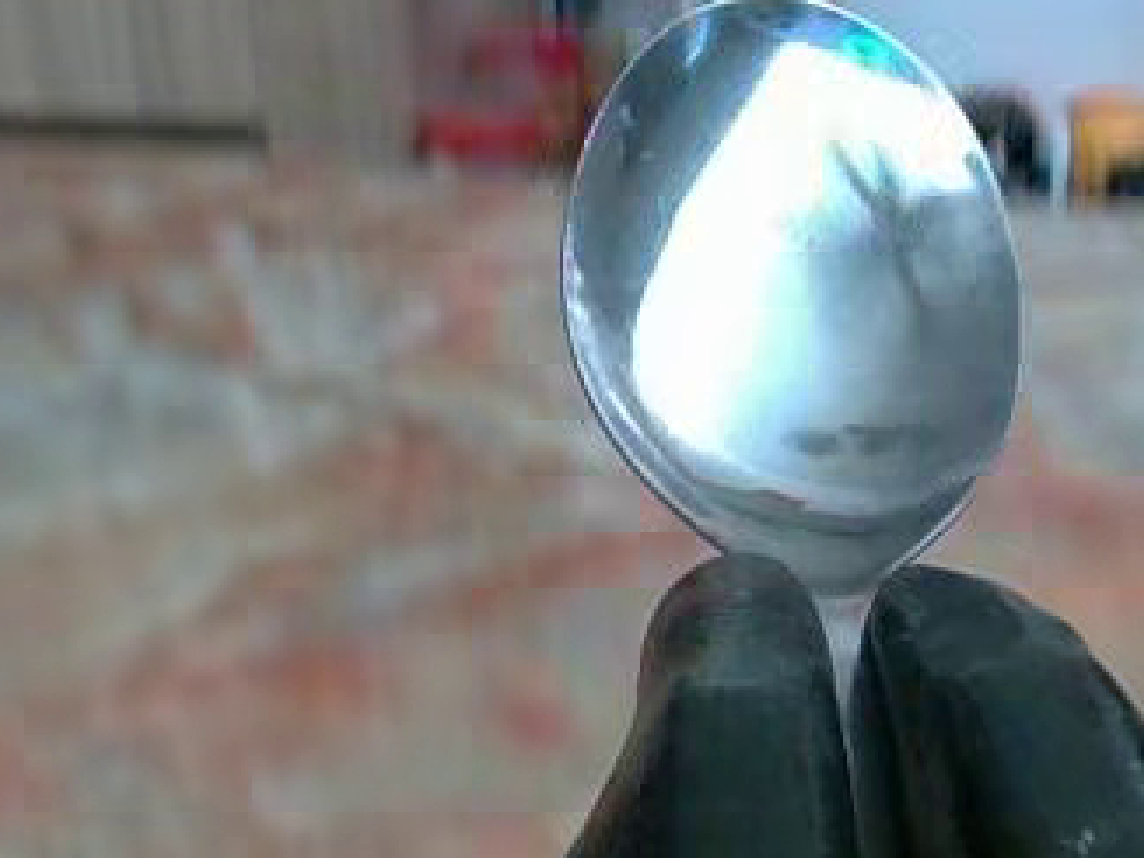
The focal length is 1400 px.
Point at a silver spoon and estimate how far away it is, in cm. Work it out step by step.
Position in the image: (792, 288)
Edge pixels: (612, 92), (978, 478)
Size in the image = sqrt((978 - 612)**2 + (478 - 92)**2) = 532 px
Real size ~ 4.8 cm
Depth = focal length * real size / size in the image = 1400 * 4.8 / 532 = 12.6 cm
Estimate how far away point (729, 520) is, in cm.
12.0
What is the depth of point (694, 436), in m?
0.12
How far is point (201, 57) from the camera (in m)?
1.00
